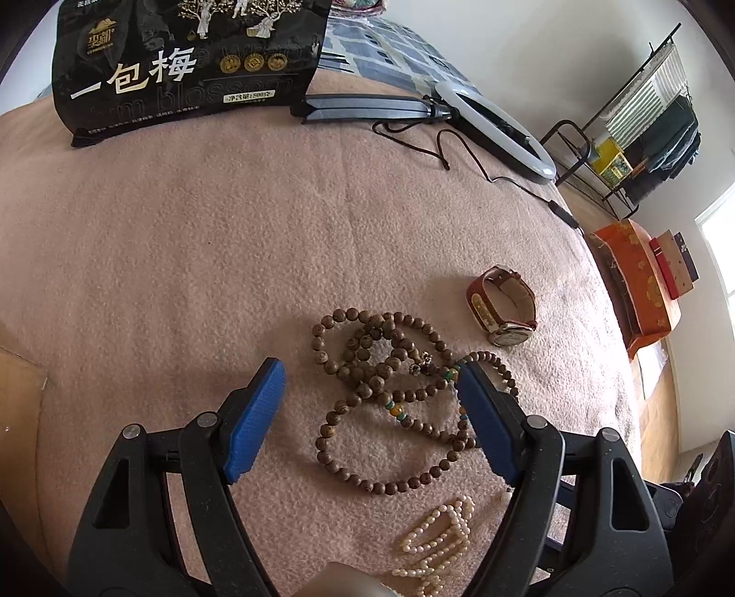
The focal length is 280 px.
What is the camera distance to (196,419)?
0.069 m

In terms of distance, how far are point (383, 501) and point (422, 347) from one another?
88mm

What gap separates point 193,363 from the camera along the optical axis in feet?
0.357

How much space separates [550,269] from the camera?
0.258m

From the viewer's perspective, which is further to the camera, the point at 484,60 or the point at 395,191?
the point at 484,60

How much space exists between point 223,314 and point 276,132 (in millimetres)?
154

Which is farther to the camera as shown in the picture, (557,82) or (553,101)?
(553,101)

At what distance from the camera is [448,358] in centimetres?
15.7

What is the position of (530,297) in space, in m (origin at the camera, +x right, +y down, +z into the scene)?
(0.125, 0.006, 0.194)

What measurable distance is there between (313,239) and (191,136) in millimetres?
137

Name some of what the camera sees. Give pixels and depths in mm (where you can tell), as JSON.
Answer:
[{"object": "orange box", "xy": [638, 284]}, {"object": "pearl strand", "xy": [441, 537]}, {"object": "black snack bag", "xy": [183, 64]}, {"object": "ring light", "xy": [496, 128]}, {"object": "red-strapped watch", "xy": [503, 305], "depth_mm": 200}]

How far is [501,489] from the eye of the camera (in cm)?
13.2

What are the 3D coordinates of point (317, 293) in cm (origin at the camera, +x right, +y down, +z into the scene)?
(-2.7, 0.2, 14.9)

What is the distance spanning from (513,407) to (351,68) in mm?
466

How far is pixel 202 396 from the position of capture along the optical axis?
0.104m

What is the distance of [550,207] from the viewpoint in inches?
13.35

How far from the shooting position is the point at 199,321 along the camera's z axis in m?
0.118

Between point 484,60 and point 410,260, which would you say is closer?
point 410,260
